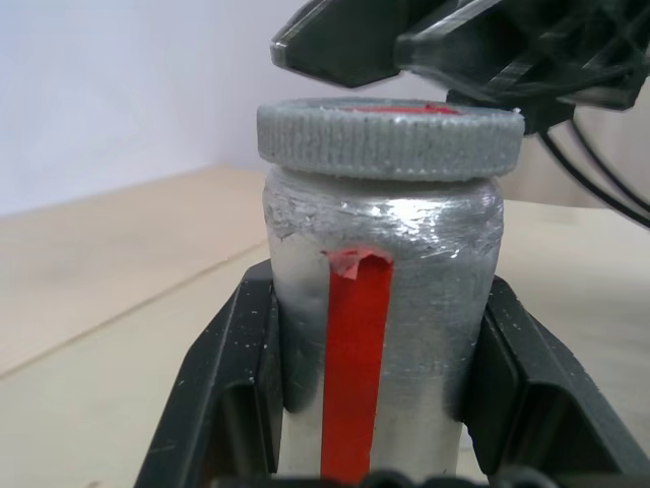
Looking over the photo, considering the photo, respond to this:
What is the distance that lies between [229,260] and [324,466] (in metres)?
0.32

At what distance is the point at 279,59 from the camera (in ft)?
0.30

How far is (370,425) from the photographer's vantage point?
6.9 centimetres

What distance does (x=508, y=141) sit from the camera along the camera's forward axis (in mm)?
60

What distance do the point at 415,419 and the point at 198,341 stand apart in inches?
1.59

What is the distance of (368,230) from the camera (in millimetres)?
59

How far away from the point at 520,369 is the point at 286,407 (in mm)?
44

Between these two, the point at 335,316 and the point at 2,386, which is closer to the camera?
the point at 335,316

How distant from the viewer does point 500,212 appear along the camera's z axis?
0.07 metres

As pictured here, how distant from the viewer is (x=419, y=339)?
64 mm

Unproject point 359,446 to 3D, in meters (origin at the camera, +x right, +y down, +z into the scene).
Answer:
(0.006, 0.036, 0.071)

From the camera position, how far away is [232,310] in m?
0.07

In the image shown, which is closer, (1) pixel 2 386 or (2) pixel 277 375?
(2) pixel 277 375

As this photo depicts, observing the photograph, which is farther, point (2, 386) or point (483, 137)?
point (2, 386)

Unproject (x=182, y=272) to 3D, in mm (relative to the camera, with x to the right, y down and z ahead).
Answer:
(-126, 24, 354)

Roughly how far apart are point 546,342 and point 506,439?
0.02 metres

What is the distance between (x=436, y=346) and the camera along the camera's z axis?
2.56 inches

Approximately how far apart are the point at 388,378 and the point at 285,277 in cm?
2.4

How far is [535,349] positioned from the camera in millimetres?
64

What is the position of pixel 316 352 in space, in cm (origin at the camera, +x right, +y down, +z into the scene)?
(-0.2, 1.9, 7.0)

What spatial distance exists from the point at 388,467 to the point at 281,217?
0.05 m
